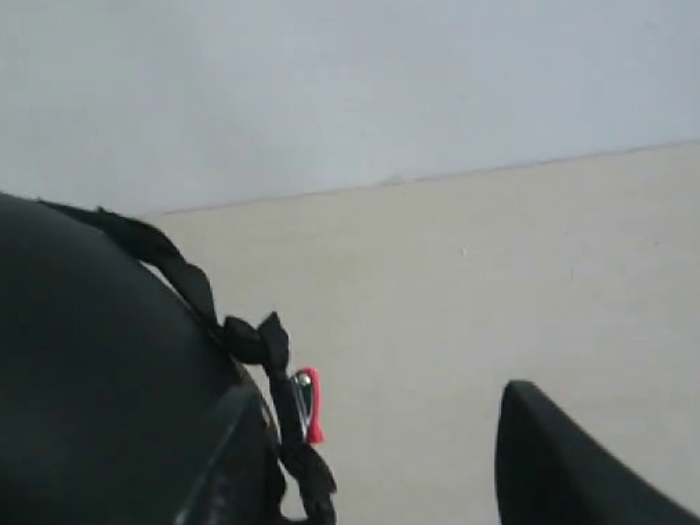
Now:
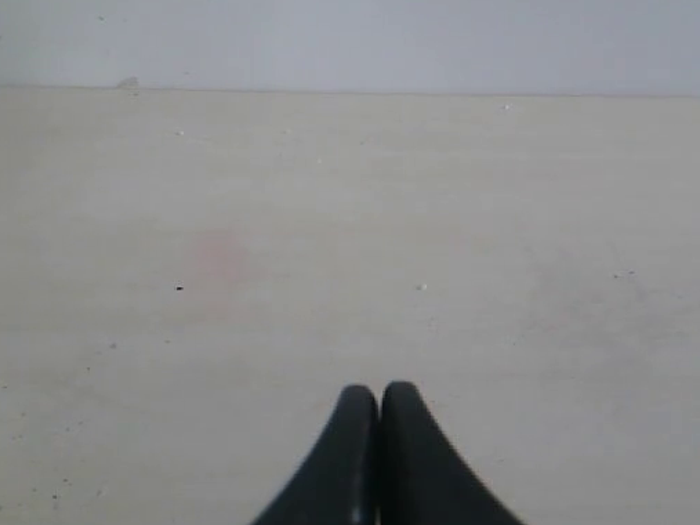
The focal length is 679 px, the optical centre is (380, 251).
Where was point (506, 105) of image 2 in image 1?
out of view
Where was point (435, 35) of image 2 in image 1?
out of view
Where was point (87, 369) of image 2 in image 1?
out of view
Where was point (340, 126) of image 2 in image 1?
[622, 232]
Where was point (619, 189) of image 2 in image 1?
out of view
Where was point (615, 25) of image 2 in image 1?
out of view
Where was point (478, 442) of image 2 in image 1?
out of view
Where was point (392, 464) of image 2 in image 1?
on the gripper
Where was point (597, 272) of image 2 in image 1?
out of view
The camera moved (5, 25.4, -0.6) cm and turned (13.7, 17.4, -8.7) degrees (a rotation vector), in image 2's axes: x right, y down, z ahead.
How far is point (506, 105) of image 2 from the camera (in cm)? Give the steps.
Same point in image 1: out of view, so can't triangulate
Estimated depth: about 65.1 cm
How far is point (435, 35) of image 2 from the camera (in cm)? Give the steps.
Same point in image 1: out of view, so can't triangulate
Estimated depth: about 63.1 cm
